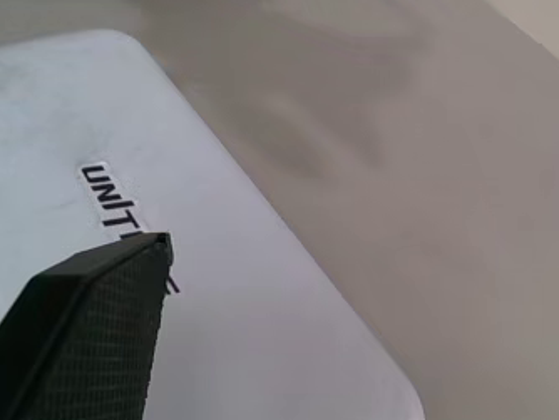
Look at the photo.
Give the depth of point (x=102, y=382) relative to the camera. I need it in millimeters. 77 millimeters.
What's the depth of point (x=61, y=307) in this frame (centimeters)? 7.2 centimeters.
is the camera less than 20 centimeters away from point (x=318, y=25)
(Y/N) N.
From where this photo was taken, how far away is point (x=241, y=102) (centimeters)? 27.4 centimeters.
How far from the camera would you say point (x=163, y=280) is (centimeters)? 10.3 centimeters.
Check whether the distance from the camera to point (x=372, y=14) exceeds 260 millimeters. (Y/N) Y.
